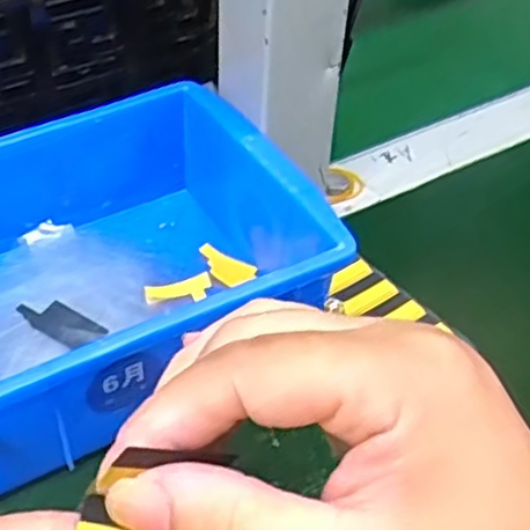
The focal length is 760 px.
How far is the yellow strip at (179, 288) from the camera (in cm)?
33.5
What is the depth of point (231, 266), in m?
0.347
